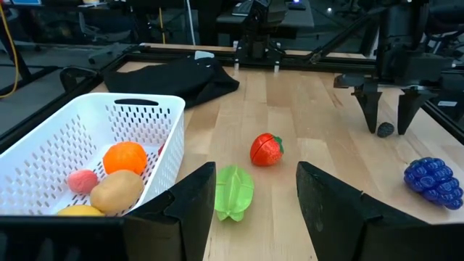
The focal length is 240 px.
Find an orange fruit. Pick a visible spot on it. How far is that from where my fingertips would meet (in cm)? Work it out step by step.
Where the fingertips would meet: pixel (255, 173), depth ≈ 11.0 cm
Orange fruit: pixel (125, 157), depth ≈ 28.8 cm
Ahead = object depth − fingertip depth = 28.8 − 11.0 = 17.8 cm
Right of the fingertips ≈ -14.5 cm
Down from the fingertips ≈ 1.2 cm
Straight-line distance = √(ahead² + right² + down²) = √(17.8² + (-14.5)² + 1.2²) = 23.0 cm
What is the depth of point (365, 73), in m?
0.639
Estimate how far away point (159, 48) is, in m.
0.711
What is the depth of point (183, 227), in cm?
6.2
